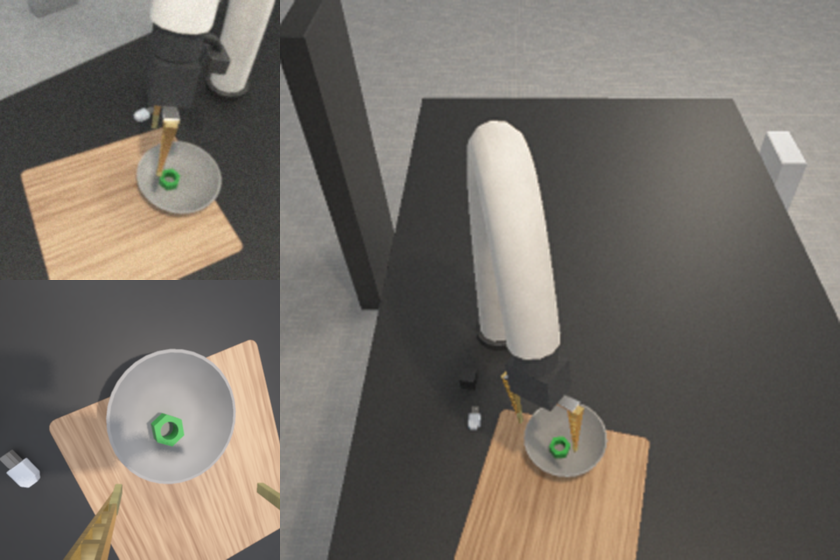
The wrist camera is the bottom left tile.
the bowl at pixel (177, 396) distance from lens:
21.0 centimeters
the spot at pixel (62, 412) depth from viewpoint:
19.7 centimeters
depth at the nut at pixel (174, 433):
20.7 centimeters
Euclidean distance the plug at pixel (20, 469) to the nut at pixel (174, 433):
16.5 centimeters
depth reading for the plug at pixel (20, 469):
18.6 centimeters
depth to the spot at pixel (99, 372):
19.6 centimeters
